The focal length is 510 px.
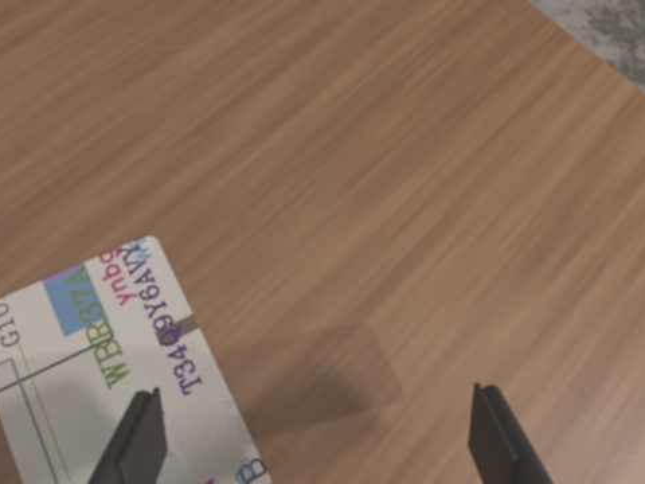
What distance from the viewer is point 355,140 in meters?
0.17

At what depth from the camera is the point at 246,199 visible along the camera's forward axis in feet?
0.53

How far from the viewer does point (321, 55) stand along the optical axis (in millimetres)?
184

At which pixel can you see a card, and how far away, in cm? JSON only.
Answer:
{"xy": [94, 363], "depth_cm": 13.8}

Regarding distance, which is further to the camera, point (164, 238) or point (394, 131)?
point (394, 131)

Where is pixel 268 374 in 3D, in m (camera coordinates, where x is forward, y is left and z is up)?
(0.144, 0.015, -0.037)

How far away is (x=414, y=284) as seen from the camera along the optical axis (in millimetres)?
159

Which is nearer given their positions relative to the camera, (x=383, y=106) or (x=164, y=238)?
(x=164, y=238)

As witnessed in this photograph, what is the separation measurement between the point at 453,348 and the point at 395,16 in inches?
4.87

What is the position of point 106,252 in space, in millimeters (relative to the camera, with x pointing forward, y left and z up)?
(150, 63, -3)

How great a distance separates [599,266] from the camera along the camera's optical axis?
17.0 cm

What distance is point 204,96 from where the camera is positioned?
0.17m

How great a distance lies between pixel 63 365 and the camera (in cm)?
13.7

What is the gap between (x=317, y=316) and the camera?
0.498ft

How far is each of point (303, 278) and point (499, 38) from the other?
4.83 inches

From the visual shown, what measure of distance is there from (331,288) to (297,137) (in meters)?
0.05

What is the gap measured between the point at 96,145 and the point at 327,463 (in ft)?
0.39
